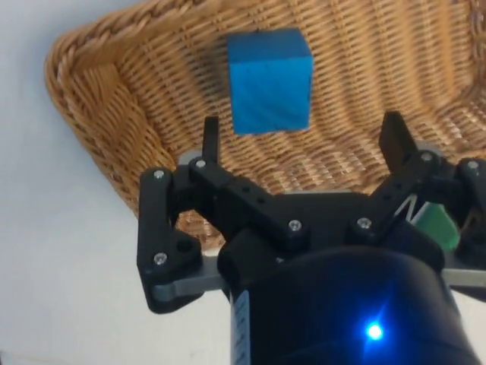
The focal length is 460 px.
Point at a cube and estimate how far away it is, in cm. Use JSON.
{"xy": [270, 81], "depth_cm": 27.8}
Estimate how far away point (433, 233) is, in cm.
44.2
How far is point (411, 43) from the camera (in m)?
0.33
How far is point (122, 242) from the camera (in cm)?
44.9
